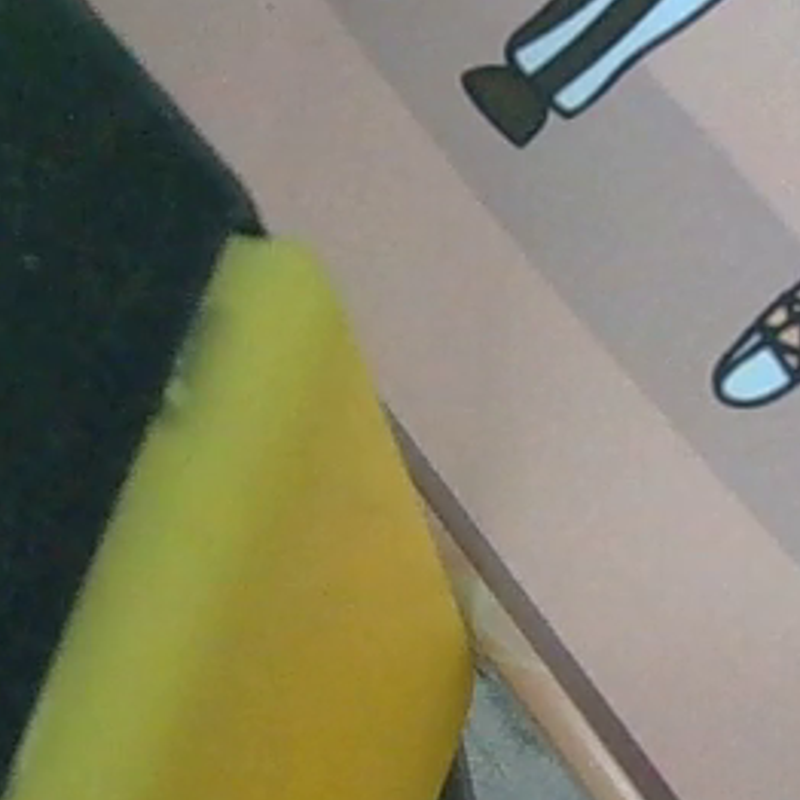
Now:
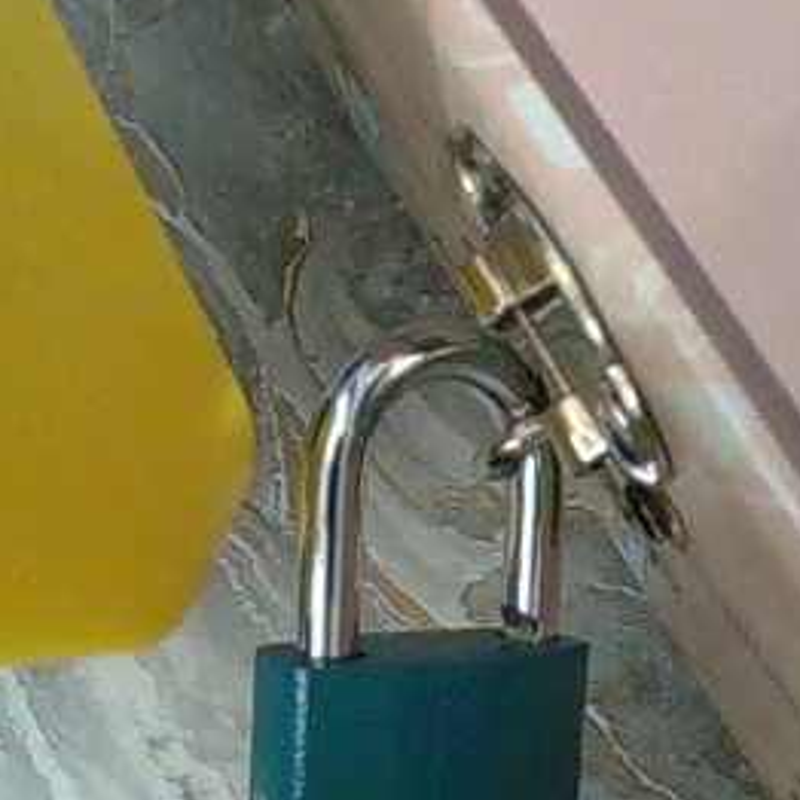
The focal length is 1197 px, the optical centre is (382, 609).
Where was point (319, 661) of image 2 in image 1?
moved
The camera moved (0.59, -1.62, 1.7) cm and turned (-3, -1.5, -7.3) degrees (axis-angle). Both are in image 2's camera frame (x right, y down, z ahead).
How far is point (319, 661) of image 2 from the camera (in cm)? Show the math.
Match in image 1: it moved, so can't triangulate
Estimated depth ≈ 7.8 cm
